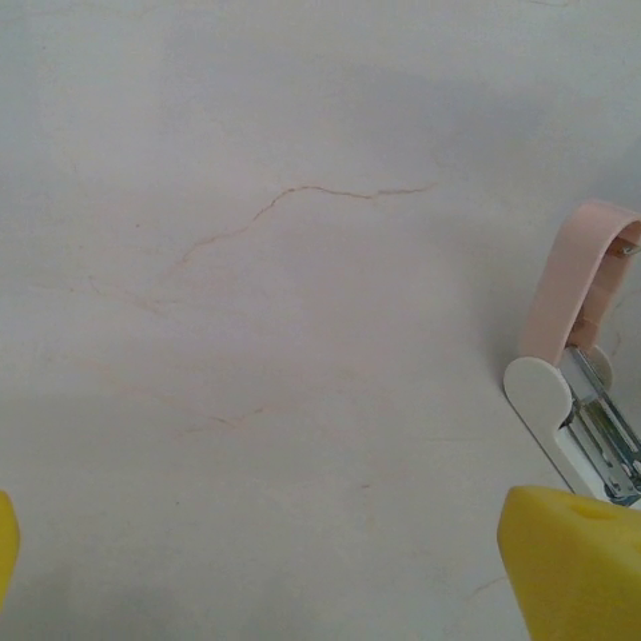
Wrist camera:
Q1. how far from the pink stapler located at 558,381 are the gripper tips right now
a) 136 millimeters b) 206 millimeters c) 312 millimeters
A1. a)

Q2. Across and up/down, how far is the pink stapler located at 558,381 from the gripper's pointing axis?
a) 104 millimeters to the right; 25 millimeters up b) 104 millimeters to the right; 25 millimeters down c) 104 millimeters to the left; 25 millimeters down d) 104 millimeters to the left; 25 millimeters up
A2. b)

